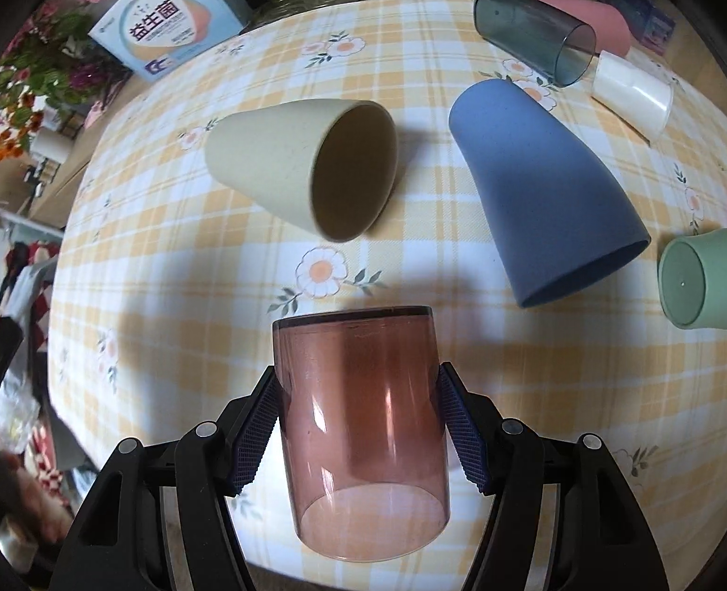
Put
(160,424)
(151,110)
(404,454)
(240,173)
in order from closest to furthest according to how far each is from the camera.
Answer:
(404,454), (240,173), (160,424), (151,110)

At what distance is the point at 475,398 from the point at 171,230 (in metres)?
0.248

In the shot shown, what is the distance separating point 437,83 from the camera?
17.1 cm

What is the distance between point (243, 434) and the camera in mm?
71

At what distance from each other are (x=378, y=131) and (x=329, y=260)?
7.7cm

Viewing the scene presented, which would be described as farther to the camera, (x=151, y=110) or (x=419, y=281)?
(x=151, y=110)

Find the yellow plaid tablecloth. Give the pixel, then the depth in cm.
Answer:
[174, 270], 19.4 cm

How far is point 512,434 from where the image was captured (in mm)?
68

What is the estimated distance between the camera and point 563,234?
0.079 metres

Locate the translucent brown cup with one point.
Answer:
(362,431)

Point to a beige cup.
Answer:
(278, 162)

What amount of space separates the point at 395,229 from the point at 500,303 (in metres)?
0.070

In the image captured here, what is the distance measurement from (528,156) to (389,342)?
88mm

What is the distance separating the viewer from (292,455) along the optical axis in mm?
90

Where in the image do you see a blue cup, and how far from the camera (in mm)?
(541, 186), 85 mm

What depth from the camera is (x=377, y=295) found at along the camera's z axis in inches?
6.07

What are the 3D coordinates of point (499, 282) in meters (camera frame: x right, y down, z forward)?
(0.072, -0.007, 0.141)

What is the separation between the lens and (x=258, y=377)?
6.38 inches

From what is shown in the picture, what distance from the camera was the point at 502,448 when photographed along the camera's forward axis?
2.59 inches

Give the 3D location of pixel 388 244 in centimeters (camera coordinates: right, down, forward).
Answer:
(1.4, -2.8, 15.8)

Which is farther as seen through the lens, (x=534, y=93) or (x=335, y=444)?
(x=534, y=93)
